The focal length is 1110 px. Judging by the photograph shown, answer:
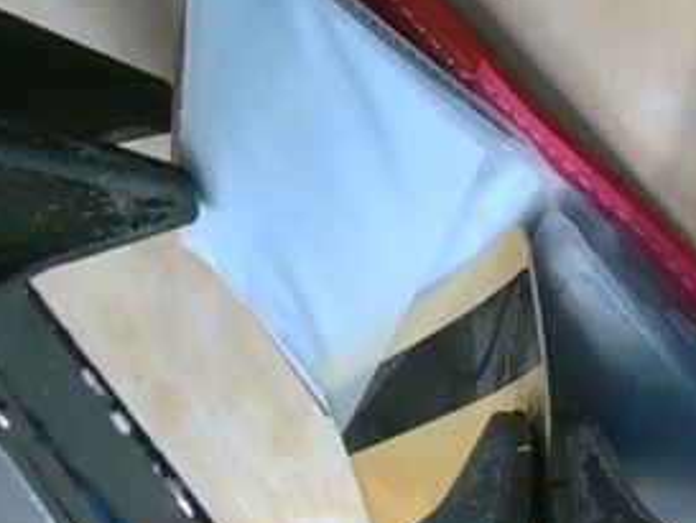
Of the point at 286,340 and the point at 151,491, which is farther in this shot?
the point at 151,491

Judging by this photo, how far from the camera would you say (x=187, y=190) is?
210 millimetres

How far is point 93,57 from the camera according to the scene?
211mm

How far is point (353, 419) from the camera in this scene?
20.1 centimetres

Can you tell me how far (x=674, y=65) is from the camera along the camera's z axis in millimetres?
122

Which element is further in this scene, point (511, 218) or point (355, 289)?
point (355, 289)

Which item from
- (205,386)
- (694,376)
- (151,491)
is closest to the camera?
(694,376)

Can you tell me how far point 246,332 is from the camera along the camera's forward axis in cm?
25.1

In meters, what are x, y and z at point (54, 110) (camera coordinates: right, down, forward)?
(-0.050, -0.026, 0.207)

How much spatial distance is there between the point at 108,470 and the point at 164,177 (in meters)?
0.196

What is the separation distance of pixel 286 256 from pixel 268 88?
0.106 feet

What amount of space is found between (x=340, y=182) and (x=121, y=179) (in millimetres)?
45

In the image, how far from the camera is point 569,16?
133 mm

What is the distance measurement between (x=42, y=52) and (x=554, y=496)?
0.132m

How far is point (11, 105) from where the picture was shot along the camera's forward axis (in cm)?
20.4

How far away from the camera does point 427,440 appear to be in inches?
7.16

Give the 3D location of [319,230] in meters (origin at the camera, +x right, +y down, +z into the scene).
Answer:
(-0.004, -0.005, 0.187)

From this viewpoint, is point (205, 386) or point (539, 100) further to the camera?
point (205, 386)

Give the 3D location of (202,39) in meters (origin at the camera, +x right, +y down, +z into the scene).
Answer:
(-0.023, -0.036, 0.189)

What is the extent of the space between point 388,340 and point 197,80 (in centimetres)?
5.6

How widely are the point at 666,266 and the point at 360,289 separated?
0.211 ft

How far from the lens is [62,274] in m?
0.342

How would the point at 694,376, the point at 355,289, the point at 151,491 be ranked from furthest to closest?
the point at 151,491 → the point at 355,289 → the point at 694,376
